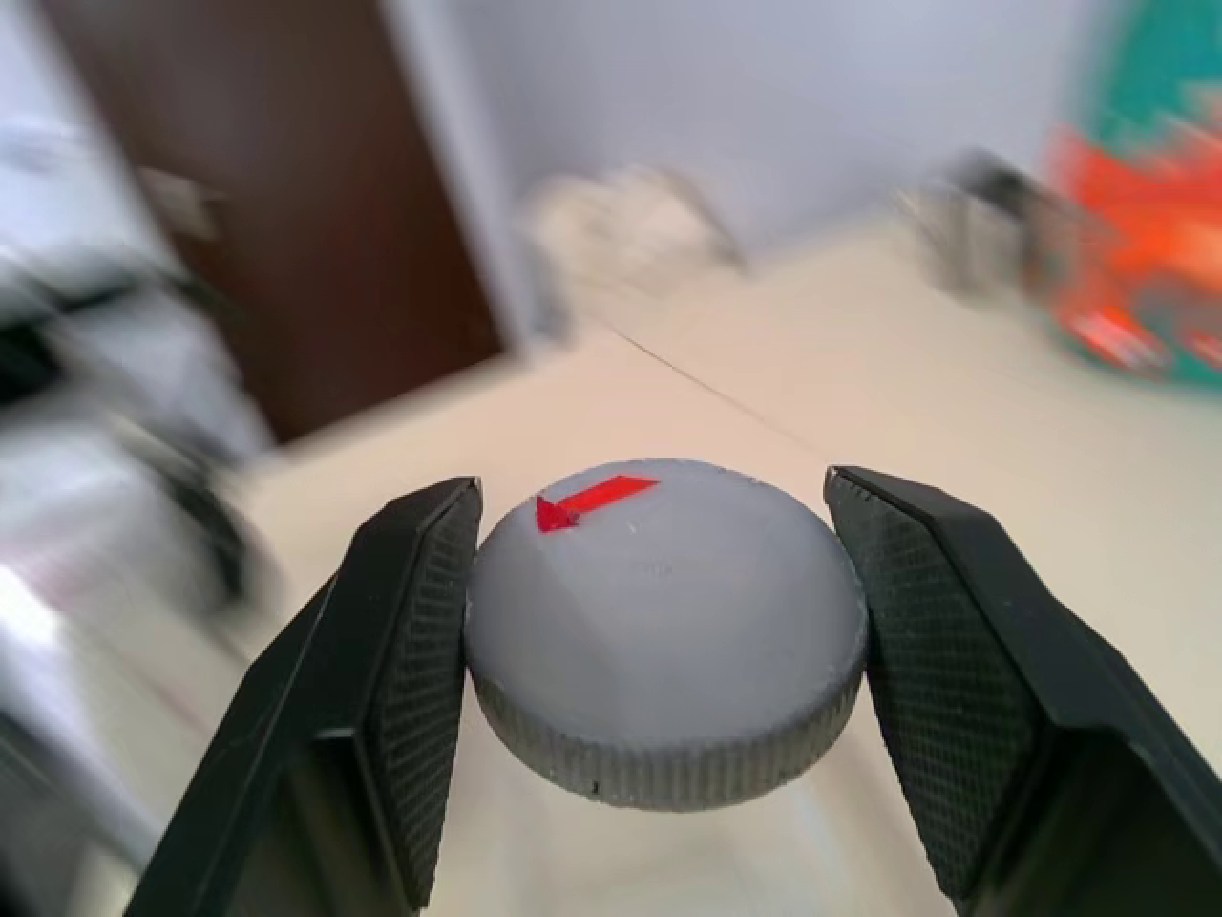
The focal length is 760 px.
[INFO] the grey lid located at (663, 619) width, estimated: 43mm
[INFO] the grey lid located at (663, 619) z-depth: 81mm
